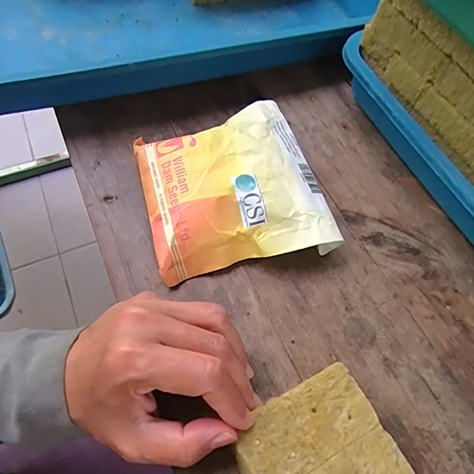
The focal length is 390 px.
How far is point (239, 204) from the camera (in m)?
0.267
